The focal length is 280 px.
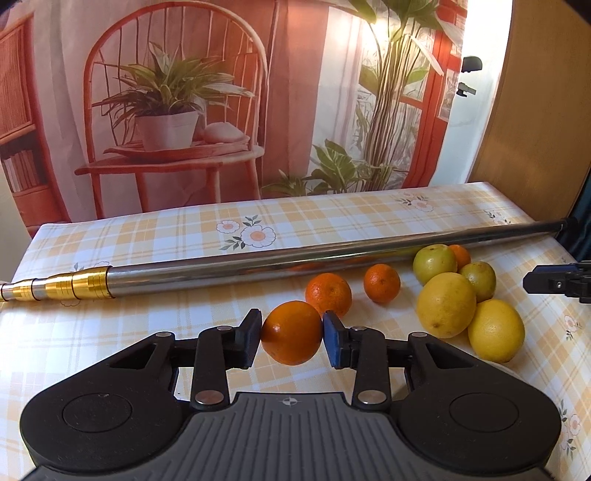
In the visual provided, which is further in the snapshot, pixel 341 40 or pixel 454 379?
pixel 341 40

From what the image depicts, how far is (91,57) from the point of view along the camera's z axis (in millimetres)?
345

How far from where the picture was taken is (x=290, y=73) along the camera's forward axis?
493 mm

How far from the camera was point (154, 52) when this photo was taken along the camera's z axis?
0.39 metres

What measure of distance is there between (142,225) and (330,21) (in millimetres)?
523

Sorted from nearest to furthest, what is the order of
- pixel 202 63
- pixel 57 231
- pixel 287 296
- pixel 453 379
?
pixel 453 379 < pixel 287 296 < pixel 57 231 < pixel 202 63

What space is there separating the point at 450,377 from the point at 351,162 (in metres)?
0.66

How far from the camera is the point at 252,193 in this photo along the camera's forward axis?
669 mm

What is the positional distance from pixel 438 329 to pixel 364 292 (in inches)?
3.14

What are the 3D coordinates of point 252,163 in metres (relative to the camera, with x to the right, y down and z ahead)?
(-0.087, -0.202, 0.620)

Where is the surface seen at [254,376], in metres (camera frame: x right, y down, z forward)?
(-0.026, 0.091, 0.185)

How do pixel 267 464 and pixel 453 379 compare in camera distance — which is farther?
pixel 453 379

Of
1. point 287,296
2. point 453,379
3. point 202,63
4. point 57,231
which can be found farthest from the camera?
point 202,63

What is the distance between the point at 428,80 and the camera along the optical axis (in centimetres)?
53.3

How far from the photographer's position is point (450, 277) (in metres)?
0.21

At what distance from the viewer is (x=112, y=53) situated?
0.36 m

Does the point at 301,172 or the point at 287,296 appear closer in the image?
the point at 287,296

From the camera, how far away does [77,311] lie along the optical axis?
7.83 inches

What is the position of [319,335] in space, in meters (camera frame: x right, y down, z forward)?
(0.015, 0.045, 0.141)

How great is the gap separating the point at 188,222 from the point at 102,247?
11.1 cm

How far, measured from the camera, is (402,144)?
2.100 ft

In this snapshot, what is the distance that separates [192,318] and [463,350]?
0.795 feet

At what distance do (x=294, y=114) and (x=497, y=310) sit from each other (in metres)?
0.54
